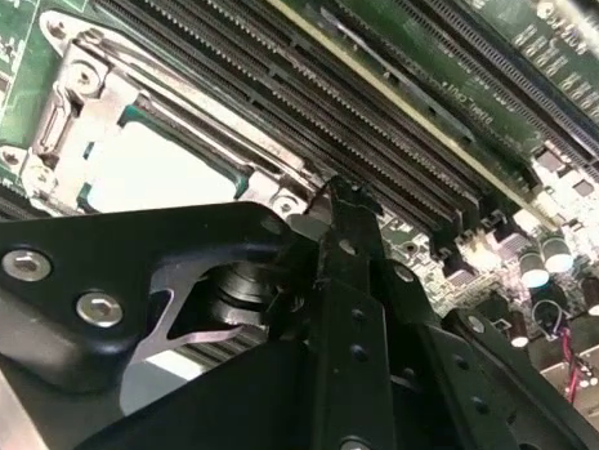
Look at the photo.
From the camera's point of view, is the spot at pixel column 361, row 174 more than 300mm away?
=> no
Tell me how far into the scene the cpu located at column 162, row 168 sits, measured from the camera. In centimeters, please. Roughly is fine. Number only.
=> 16
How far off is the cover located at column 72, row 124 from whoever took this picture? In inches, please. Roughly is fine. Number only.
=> 6
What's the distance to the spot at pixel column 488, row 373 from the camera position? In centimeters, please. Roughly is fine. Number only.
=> 10
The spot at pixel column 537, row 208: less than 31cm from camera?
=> yes
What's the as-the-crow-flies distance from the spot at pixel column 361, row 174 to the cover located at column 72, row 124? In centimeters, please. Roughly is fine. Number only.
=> 9
